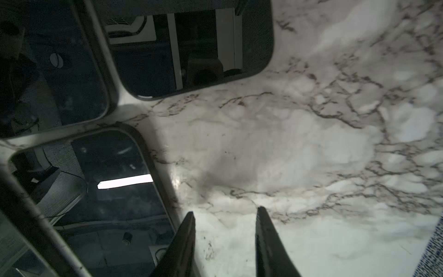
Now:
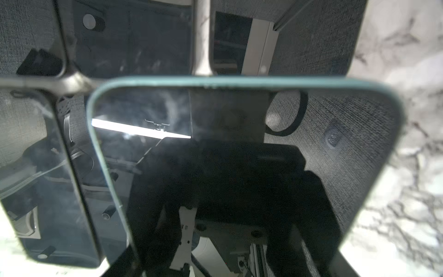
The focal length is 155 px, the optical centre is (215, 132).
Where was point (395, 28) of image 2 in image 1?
out of view
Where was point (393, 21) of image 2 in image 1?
out of view
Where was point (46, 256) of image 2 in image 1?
out of view
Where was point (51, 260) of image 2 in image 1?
out of view
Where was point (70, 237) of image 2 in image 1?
out of view
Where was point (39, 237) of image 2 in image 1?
out of view
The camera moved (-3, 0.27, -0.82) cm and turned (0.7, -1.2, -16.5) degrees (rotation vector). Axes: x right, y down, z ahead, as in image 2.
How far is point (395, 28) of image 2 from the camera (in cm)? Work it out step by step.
Match in image 1: out of view, so can't triangulate
Estimated depth ~ 7.8 cm
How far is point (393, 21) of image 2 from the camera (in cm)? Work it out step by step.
Match in image 1: out of view, so can't triangulate
Estimated depth ~ 7.7 cm
